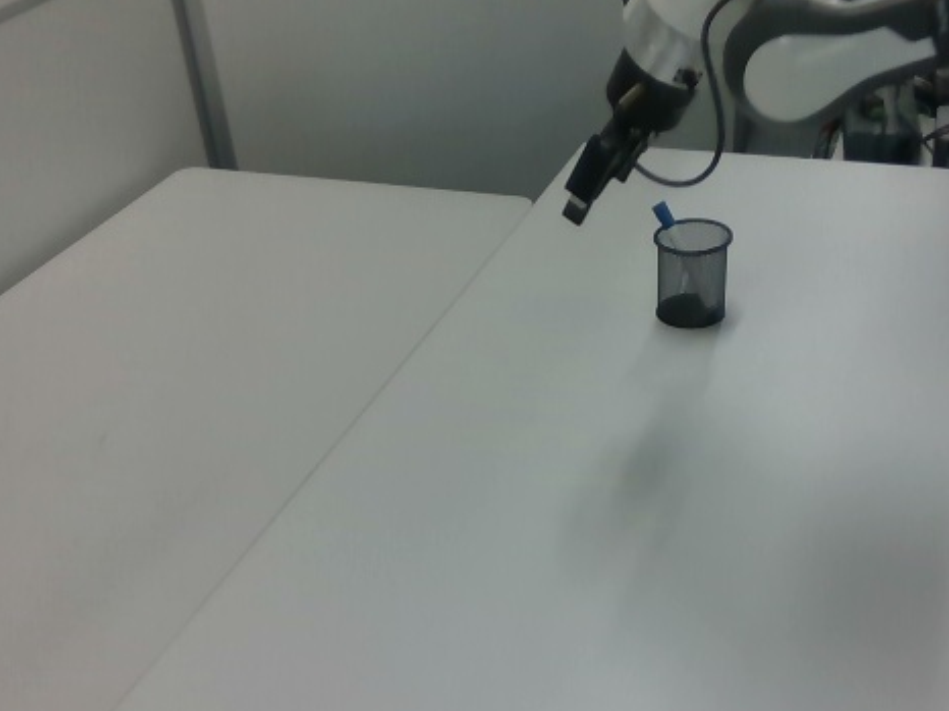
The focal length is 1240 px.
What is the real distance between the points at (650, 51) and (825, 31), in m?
0.18
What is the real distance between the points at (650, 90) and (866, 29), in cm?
22.4
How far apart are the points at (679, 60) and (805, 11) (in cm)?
14.5
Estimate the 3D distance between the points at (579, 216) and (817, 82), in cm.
30.9
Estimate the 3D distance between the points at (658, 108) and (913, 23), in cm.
25.5
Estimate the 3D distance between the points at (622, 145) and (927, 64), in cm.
29.4
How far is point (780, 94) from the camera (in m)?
0.92
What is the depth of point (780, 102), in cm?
92.5
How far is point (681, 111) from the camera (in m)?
1.09
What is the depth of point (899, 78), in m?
0.90
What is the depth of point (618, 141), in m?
1.11
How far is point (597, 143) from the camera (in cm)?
108.9
